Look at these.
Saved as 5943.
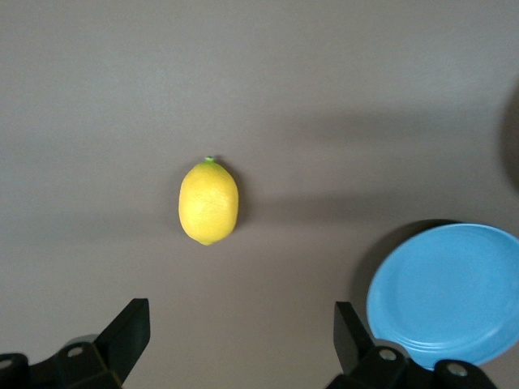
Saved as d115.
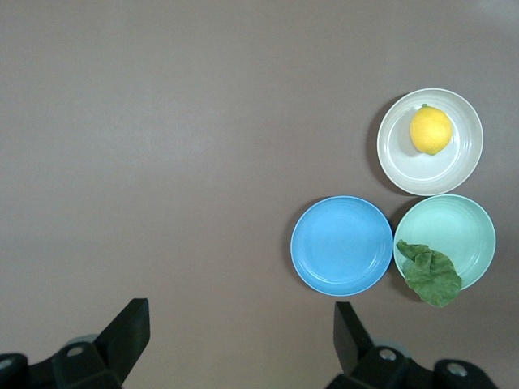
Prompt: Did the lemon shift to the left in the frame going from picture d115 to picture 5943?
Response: yes

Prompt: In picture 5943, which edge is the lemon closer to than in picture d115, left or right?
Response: left

